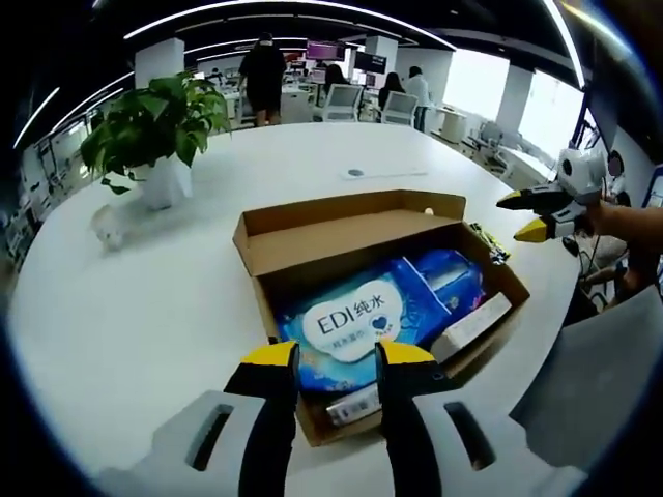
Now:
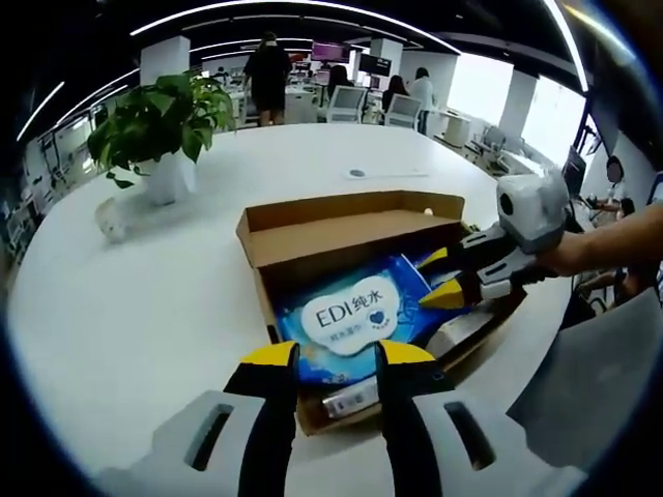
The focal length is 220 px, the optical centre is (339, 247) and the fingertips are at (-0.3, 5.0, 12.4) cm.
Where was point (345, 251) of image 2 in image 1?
[346, 255]
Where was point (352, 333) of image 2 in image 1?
[355, 339]
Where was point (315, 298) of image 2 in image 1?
[316, 305]
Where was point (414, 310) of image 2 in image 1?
[418, 314]
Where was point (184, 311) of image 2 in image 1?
[183, 318]
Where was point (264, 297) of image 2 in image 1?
[264, 305]
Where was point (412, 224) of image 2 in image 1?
[413, 225]
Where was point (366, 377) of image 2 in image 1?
[369, 383]
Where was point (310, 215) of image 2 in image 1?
[308, 218]
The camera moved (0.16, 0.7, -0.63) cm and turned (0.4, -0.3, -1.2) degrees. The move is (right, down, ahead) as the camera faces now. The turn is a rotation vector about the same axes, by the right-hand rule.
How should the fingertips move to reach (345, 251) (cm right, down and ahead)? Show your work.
Match in image 1: (346, 255)
Lens distortion: small
With the camera's turn undone = (346, 255) rotated by (-0.4, 0.3, 1.2) degrees = (347, 257)
Disparity in y = 257 - 251 = 6 px, too small to triangulate
Estimated depth: about 23.3 cm
Right of the camera = (x - centre x) * depth / focal length = (345 - 339) * 23.3 / 220 = 0.6 cm
Down from the camera = (y - centre y) * depth / focal length = (251 - 247) * 23.3 / 220 = 0.4 cm
Offset = (right, down, depth) - fingertips = (0.6, 0.4, 23.3) - (-0.3, 5.0, 12.4) = (0.9, -4.6, 10.9) cm
Between the fingers? no
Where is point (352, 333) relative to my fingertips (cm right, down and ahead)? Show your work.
Match in image 1: (355, 339)
Lens distortion: small
With the camera's turn undone = (355, 339) rotated by (-0.4, 0.3, 1.2) degrees = (354, 341)
Disparity in y = 341 - 333 = 8 px, too small to triangulate
Estimated depth: about 21.4 cm
Right of the camera: about 1.4 cm
Down from the camera: about 8.8 cm
Offset = (right, down, depth) - fingertips = (1.4, 8.8, 21.4) - (-0.3, 5.0, 12.4) = (1.7, 3.8, 9.0) cm
Between the fingers? no
